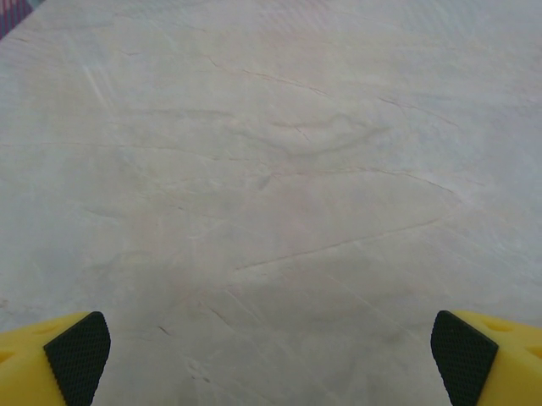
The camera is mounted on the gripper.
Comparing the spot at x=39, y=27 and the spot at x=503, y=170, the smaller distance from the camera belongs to the spot at x=503, y=170.
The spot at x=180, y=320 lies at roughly 142 mm from the camera.
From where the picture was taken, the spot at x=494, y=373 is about 70 mm away.
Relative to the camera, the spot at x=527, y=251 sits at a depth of 151 mm.
